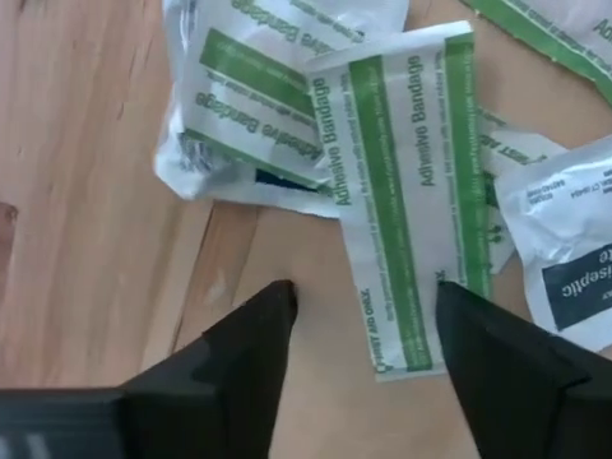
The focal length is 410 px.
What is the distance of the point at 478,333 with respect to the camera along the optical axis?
76 millimetres

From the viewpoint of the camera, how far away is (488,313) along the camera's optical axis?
0.256 feet

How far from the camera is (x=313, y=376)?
92 mm

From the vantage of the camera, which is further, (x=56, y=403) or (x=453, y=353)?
(x=453, y=353)

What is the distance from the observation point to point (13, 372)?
9.1 cm

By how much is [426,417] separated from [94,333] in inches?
2.93

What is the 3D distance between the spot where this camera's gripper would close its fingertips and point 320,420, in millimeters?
31

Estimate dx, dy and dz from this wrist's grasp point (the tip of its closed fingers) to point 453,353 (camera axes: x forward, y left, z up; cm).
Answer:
(-2.4, -1.5, -0.6)

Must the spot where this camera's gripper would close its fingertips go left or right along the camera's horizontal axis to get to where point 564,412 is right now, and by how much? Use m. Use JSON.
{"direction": "right", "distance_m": 0.020}

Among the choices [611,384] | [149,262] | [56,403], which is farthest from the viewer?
[149,262]

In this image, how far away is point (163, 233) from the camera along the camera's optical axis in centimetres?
8.2

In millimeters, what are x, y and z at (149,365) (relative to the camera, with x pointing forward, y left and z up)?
(88, 33, -29)

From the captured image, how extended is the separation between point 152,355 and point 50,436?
0.176 feet

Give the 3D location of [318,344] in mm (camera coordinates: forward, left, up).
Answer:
(89, -3, -25)

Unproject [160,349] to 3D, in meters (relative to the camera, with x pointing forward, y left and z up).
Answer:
(0.087, 0.030, -0.025)

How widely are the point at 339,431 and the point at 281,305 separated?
1.55 inches

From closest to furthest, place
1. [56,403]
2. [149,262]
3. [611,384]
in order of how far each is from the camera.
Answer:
1. [56,403]
2. [611,384]
3. [149,262]

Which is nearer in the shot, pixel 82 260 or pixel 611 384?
pixel 611 384

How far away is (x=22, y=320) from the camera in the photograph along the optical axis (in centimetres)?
8.6

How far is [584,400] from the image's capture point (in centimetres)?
5.2

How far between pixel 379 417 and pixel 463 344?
0.094 feet

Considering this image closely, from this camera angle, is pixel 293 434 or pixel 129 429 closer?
pixel 129 429

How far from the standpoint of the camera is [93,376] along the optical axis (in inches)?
3.56

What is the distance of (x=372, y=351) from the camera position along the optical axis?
0.089 meters

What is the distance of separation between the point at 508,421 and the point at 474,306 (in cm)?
2.1

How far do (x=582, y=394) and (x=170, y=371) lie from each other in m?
0.058
